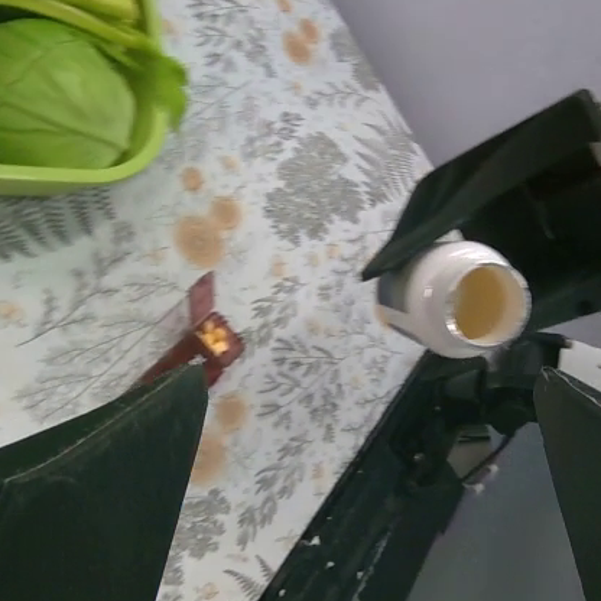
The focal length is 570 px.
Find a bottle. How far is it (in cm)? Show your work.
Position in the image: (460, 301)
Opposite edges: (403, 333), (513, 269)
Span in pixels = √((513 − 403)² + (333 − 269)²) = 127 px
Actual span ≈ 5.4 cm
Distance from the camera = focal length × actual span / span in pixels = 570 × 5.4 / 127 = 24.2 cm
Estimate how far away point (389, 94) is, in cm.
75.2
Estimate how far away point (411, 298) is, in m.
0.232
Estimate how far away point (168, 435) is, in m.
0.124
